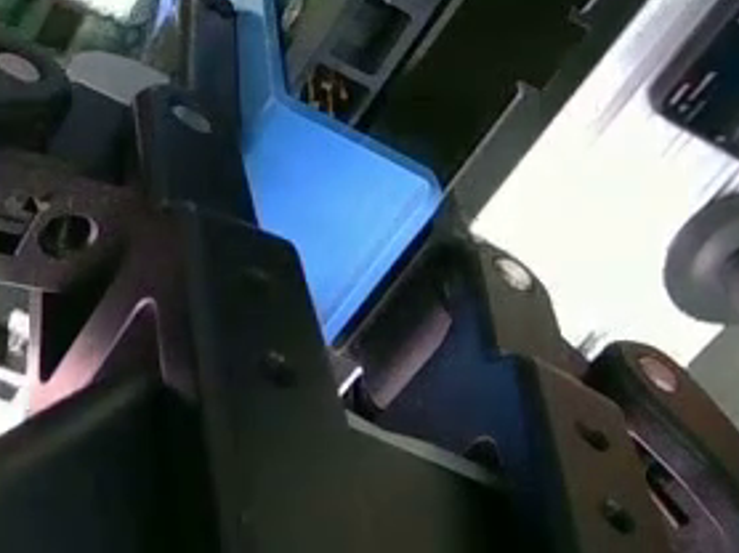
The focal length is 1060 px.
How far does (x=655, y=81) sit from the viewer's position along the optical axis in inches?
19.22

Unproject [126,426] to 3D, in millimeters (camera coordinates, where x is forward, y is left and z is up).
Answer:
(80, 19, -11)

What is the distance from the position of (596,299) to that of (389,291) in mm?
451

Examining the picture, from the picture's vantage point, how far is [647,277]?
0.566m

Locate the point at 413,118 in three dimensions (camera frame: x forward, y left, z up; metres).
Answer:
(0.135, -0.005, 0.020)

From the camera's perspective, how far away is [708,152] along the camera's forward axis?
0.525 meters

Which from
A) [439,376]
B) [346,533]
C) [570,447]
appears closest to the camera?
[346,533]

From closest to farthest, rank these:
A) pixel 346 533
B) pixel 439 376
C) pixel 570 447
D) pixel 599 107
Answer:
pixel 346 533 → pixel 570 447 → pixel 439 376 → pixel 599 107

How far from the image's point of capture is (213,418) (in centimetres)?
7.6

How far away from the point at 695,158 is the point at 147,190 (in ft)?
1.515

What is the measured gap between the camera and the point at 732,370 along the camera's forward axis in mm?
1803

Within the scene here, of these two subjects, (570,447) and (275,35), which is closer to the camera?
(570,447)

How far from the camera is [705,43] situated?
472mm

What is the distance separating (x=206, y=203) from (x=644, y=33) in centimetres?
41.5

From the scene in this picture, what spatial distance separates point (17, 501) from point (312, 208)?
0.062 metres

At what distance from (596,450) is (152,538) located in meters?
0.044

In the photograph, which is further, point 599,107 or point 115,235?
point 599,107

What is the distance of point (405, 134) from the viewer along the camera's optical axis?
0.136 metres

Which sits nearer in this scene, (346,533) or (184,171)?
(346,533)

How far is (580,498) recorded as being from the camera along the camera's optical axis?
0.092 m

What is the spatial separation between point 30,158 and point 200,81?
31 mm

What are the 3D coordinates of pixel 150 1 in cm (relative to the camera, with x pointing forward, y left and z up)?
(41.6, 8.9, 11.2)

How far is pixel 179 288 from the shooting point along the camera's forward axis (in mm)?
87
